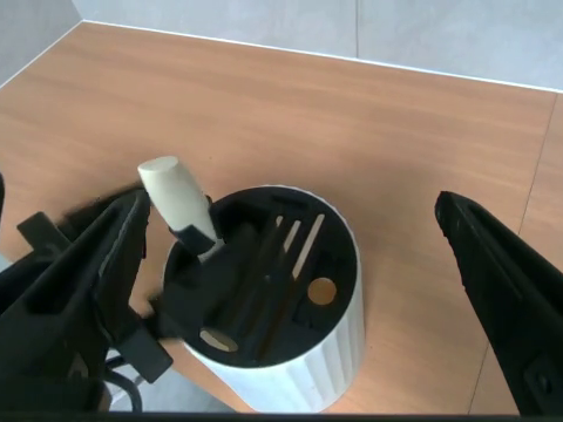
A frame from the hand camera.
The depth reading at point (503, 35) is 21.7 inches.
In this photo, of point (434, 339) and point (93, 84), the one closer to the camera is point (434, 339).
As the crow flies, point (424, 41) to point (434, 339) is 17.9 inches.
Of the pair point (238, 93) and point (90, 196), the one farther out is point (238, 93).
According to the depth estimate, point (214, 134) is 28.1 inches from the camera.
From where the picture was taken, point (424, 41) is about 24.2 inches away.
